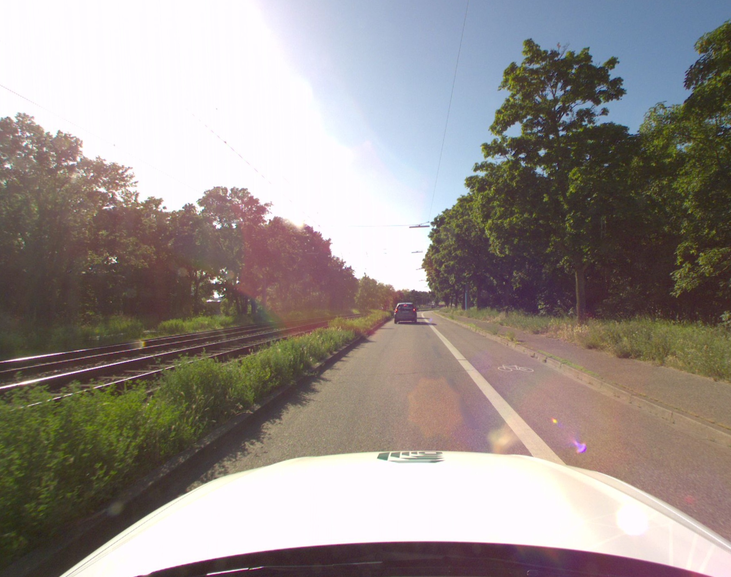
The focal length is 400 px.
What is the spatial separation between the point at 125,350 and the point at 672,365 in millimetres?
14536

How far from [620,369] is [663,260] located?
16.1 m

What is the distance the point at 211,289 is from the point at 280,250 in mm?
11211

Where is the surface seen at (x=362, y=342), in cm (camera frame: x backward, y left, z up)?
(-1544, 6, -205)

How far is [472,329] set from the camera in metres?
22.3

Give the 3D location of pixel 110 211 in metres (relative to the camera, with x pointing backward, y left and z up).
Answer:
(-28.94, 16.96, 5.10)

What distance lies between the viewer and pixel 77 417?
330cm

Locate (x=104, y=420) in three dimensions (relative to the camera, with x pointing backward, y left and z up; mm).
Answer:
(-3349, 2043, -1039)

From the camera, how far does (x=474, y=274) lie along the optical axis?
110 feet

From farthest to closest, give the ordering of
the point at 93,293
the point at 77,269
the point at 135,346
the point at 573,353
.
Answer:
the point at 93,293, the point at 77,269, the point at 135,346, the point at 573,353

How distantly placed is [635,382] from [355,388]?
5016 mm

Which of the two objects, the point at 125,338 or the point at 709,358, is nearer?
the point at 709,358

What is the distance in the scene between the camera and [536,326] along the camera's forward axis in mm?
17631

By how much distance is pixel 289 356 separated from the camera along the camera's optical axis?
7.52 metres

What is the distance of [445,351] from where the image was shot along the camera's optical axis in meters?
11.7

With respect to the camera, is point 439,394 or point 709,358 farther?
point 709,358

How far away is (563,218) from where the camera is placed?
43.7ft

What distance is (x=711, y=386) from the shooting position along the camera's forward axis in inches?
236

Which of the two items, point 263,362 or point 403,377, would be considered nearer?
point 263,362

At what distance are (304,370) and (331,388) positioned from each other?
3.84ft

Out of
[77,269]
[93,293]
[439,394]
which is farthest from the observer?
[93,293]

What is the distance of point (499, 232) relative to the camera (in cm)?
1476

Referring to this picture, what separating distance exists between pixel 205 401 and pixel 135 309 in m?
38.2
